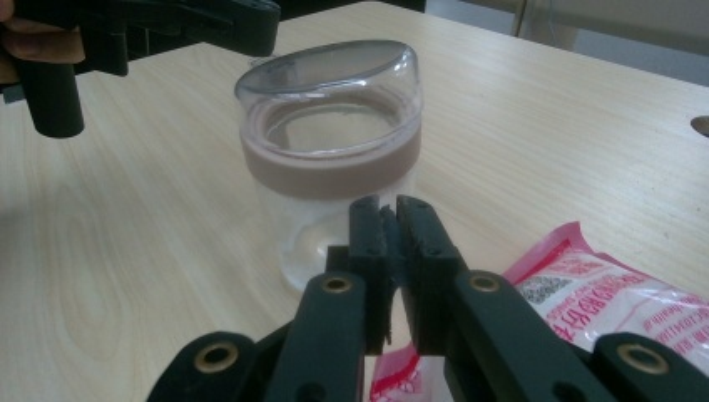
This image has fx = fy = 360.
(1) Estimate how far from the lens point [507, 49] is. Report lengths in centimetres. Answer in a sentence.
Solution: The estimated depth of point [507, 49] from the camera is 44.0 centimeters.
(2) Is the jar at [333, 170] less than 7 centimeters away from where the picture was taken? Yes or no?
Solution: No.
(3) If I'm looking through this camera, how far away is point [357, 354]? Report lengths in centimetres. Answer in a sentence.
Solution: Measured from the camera, point [357, 354] is 5.3 centimeters away.
